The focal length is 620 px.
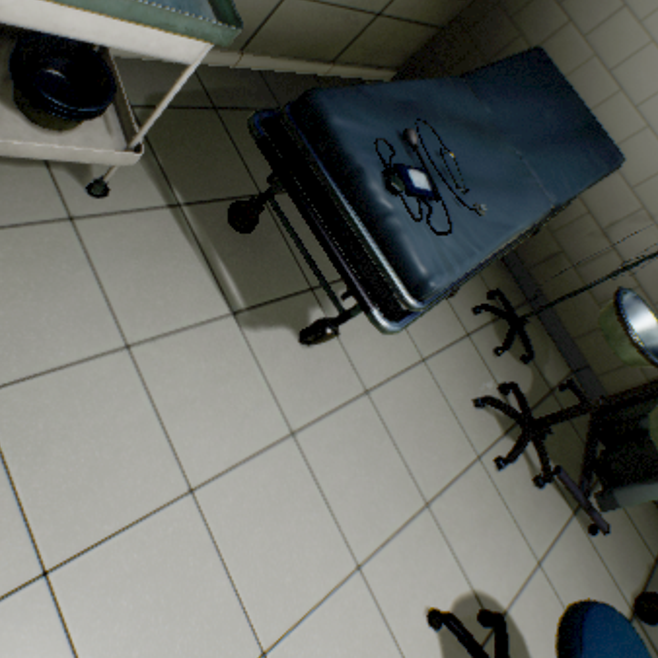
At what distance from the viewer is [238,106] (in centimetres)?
300

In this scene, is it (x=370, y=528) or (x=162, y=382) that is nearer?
(x=162, y=382)

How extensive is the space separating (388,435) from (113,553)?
131 centimetres

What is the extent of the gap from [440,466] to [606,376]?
171cm

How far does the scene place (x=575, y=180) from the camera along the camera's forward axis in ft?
9.83

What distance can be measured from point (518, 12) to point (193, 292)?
2851mm

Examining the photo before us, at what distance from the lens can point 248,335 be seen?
7.92ft

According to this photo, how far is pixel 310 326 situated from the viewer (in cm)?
251

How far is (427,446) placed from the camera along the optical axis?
288 centimetres

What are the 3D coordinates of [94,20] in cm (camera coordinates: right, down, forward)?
(-58, -76, 139)

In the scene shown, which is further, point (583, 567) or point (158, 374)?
point (583, 567)

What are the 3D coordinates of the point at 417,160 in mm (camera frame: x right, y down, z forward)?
(297, -595, 2164)

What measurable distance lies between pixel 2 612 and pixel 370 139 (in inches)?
65.5

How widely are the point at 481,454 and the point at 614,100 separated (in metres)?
2.14

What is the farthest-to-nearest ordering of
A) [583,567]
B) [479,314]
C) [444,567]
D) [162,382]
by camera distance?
[479,314], [583,567], [444,567], [162,382]

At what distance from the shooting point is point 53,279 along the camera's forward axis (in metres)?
1.92

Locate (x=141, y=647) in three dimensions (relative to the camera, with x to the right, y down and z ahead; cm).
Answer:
(-51, 82, 170)

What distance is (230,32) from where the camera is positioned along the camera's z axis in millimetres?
1585

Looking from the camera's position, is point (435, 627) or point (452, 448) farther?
point (452, 448)

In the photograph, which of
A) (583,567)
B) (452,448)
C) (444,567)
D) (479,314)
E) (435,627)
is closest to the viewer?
(435,627)

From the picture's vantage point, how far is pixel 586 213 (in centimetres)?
389

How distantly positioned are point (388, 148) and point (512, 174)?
0.86 metres

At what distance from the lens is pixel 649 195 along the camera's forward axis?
368 centimetres
